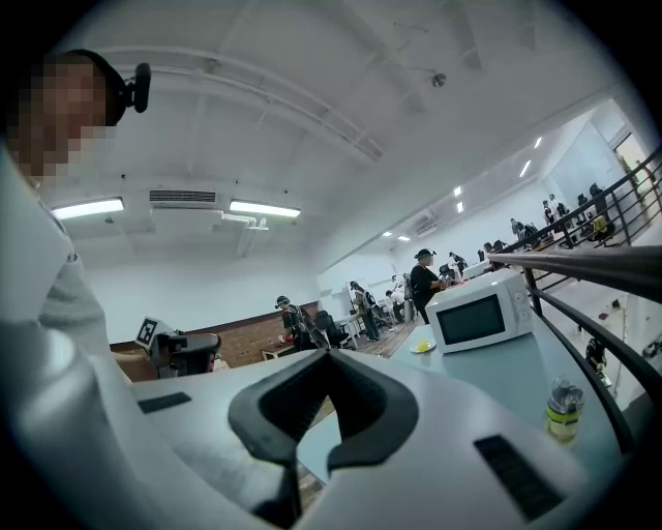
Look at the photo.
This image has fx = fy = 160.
The plate at pixel <415, 349> appears at a camera distance of 0.8 m.
The distance from the surface at <453, 178> to the plate at pixel <415, 349> is 2.5 m.
In this image, the surface at <387, 298> is behind the surface at <461, 337> by roughly 4.1 m.
The nearer to the camera, of the surface at <379, 208> and the surface at <453, 178>, is the surface at <453, 178>.
The distance from the camera to the surface at <229, 182> is 2.0 m.
Measured from the camera, the surface at <246, 232> is 2.4 m away.
Taking depth into account, the surface at <379, 208> and the surface at <240, 251> are 2.9 m apart.
